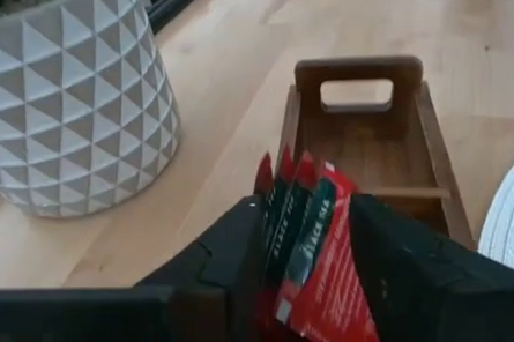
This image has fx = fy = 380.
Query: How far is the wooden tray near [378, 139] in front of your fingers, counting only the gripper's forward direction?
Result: Approx. 4.9 inches.
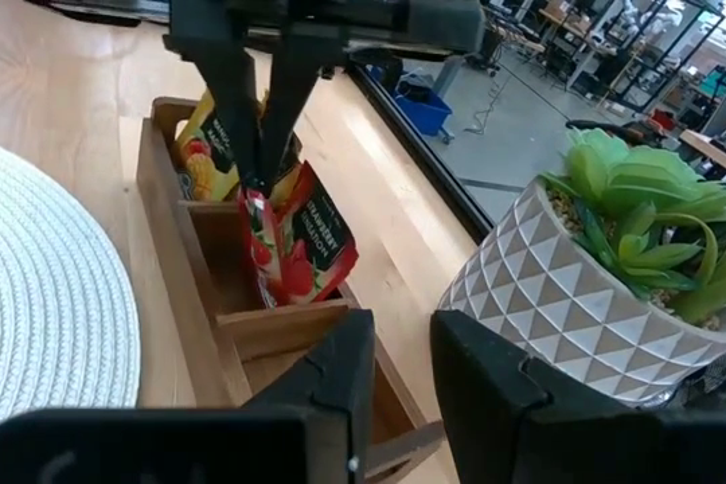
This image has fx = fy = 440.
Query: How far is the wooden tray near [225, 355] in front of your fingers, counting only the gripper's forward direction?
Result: Approx. 1.9 inches.
